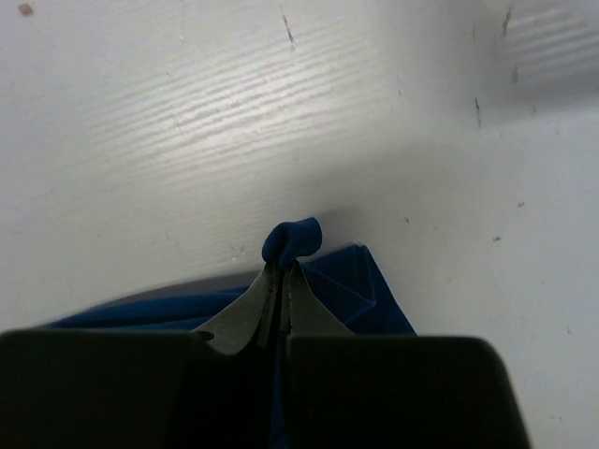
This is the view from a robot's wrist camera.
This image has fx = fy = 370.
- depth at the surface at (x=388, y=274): 20.5 cm.
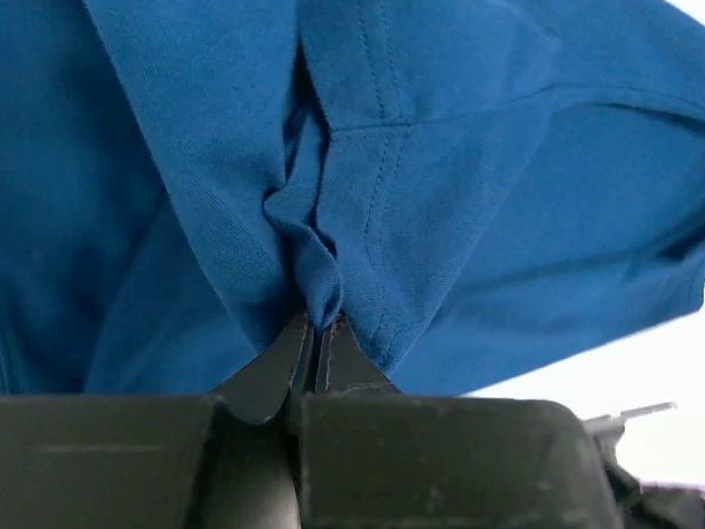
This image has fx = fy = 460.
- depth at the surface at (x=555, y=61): 20.9 cm.
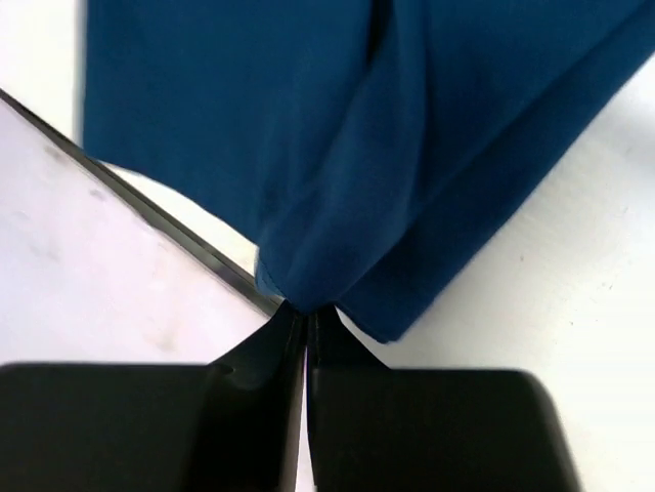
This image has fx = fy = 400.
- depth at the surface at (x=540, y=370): 15.7 cm.
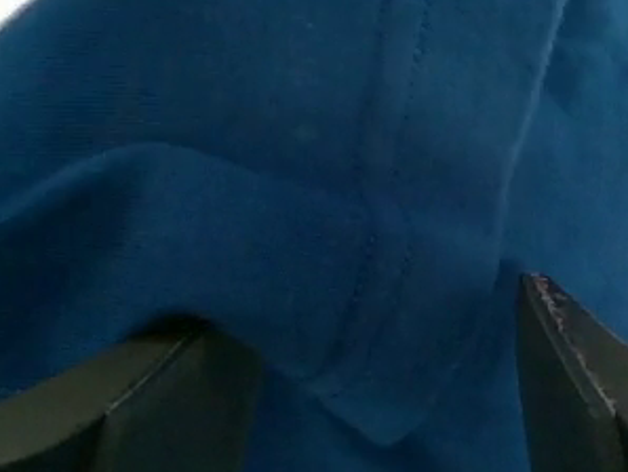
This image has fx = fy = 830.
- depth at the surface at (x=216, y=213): 12.5 cm.
